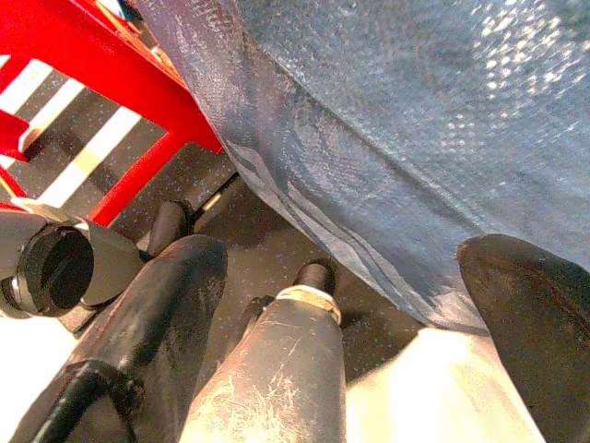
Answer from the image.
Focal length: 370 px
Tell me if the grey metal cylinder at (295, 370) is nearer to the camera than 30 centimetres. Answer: Yes
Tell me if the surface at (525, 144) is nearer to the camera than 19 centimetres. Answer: Yes
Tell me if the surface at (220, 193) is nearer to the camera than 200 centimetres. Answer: Yes
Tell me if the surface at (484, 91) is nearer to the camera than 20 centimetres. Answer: Yes
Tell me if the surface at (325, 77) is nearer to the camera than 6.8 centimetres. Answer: No
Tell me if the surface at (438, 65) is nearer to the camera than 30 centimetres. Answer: Yes
